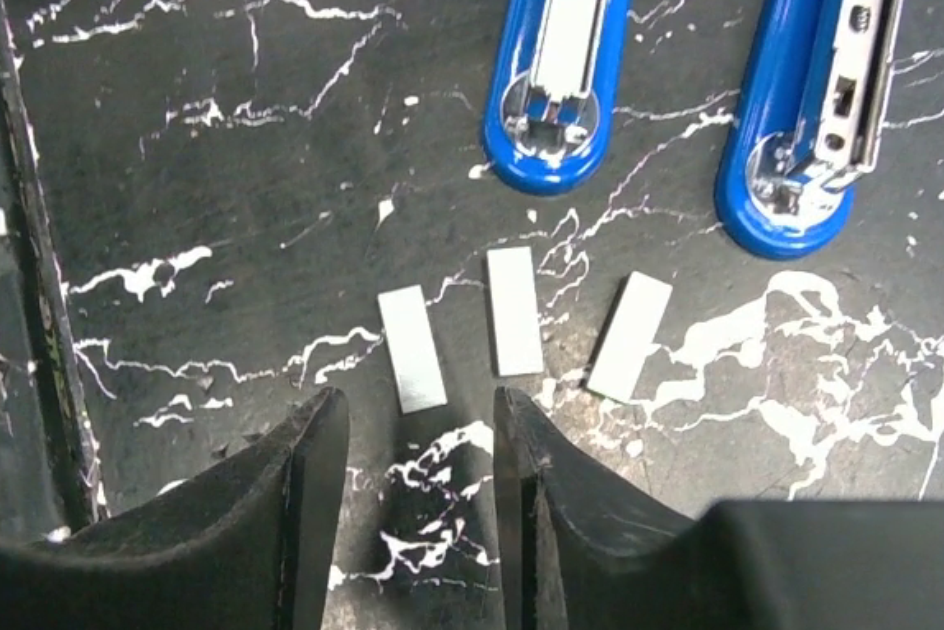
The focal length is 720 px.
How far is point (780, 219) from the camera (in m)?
0.200
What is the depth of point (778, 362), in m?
0.202
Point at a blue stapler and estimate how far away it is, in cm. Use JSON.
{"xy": [808, 122], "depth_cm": 18.7}
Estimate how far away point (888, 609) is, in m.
0.031
